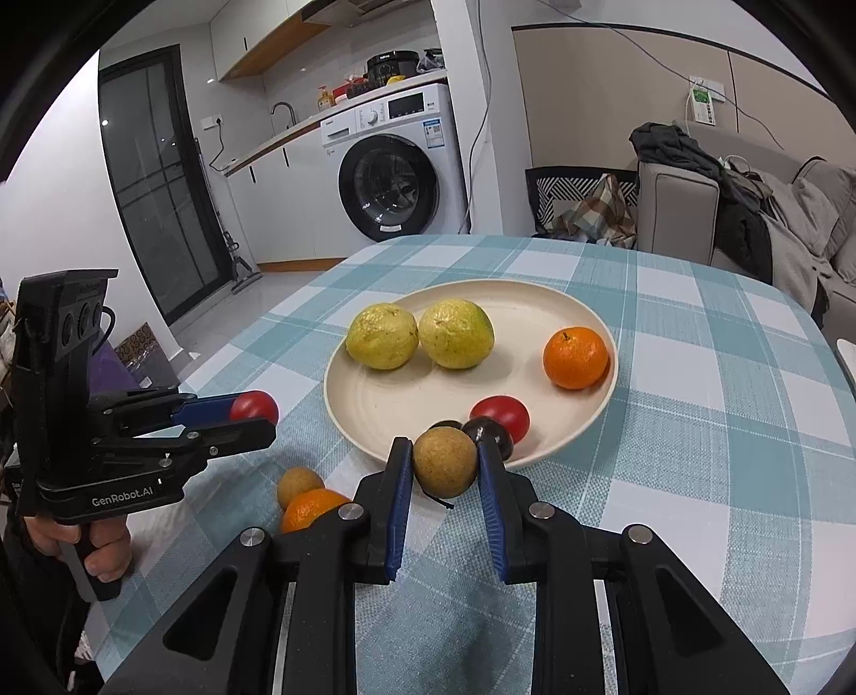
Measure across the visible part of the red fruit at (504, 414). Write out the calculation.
Real size ≈ 2.9 cm
Edges: (480, 401), (528, 428)
Apparent size = √((528 − 480)² + (428 − 401)²) = 55 px
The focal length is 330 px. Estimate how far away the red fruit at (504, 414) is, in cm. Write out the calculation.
Distance from the camera = focal length × real size ÷ apparent size = 330 × 2.9 ÷ 55 = 17.4 cm
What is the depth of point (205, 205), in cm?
157.6
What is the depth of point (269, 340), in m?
0.331
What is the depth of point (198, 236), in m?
1.634
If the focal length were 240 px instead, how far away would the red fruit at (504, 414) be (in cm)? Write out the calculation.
Distance from the camera = focal length × real size ÷ apparent size = 240 × 2.9 ÷ 55 = 12.7 cm
